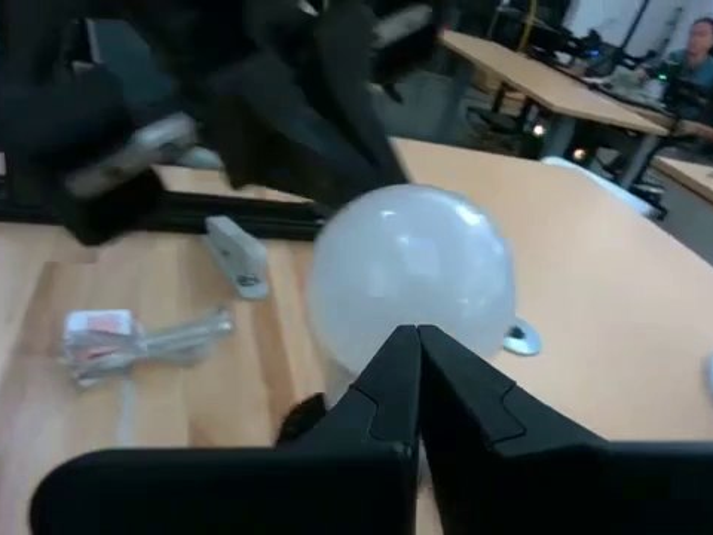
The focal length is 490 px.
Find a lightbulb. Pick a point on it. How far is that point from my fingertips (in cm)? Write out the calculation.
Where the fingertips would meet: pixel (428, 346), depth ≈ 10.9 cm
Lightbulb: pixel (412, 260), depth ≈ 12.8 cm
Forward = object depth - fingertip depth = 12.8 - 10.9 = 1.9 cm
Right of the fingertips ≈ -0.3 cm
Down from the fingertips ≈ -1.9 cm
Total distance = √(forward² + right² + down²) = √(1.9² + (-0.3)² + (-1.9)²) = 2.7 cm
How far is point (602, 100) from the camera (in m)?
2.688
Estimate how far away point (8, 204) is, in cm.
52.3
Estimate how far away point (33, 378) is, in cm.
37.9
